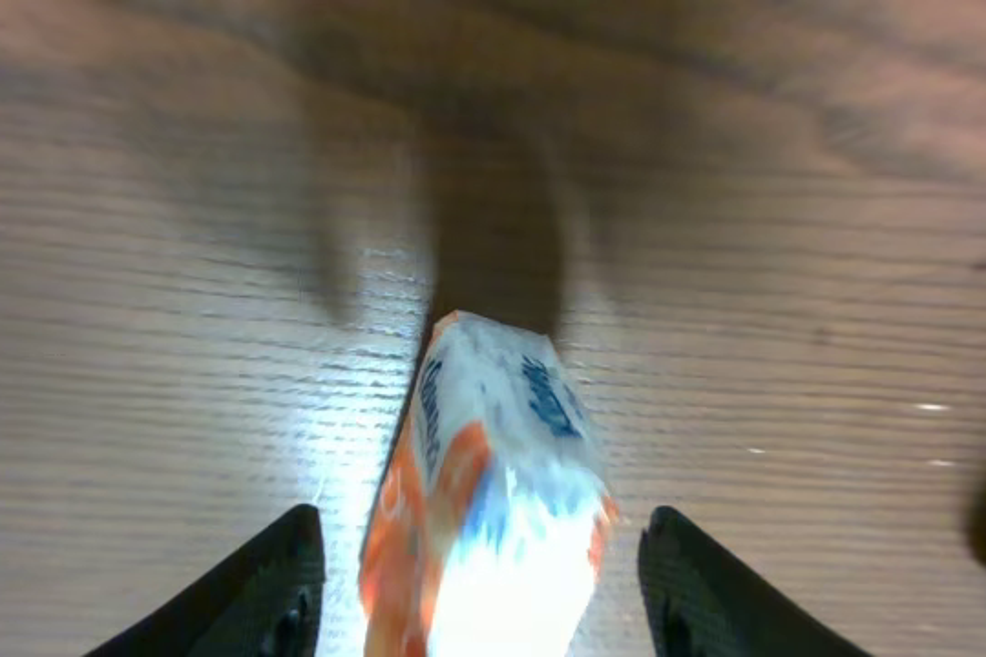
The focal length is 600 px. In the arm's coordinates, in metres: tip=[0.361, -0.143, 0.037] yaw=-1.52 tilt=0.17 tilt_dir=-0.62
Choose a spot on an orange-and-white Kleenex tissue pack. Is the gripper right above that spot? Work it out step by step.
Orange-and-white Kleenex tissue pack: pixel (495, 510)
Where the gripper would land: (471, 538)
Error right in the picture: about 0.002 m
Error up in the picture: about 0.015 m
Picture right, in the arm's axes = (cos(yaw), sin(yaw)) = (cos(-1.52), sin(-1.52)) = (0.051, -0.999)
Picture up, in the arm's axes = (-sin(yaw), cos(yaw)) = (0.999, 0.051)
Move = error right * picture right + error up * picture up = 0.002 * (0.051, -0.999) + 0.015 * (0.999, 0.051) = (0.015, -0.001) m
Goal = tip + move = (0.361, -0.143) + (0.015, -0.001) = (0.376, -0.144) m
Distance to move = sqrt(0.015^2 + (-0.001)^2) = 0.015 m
Lined up (within 0.02 m)? 0.015 < 0.02, so yes
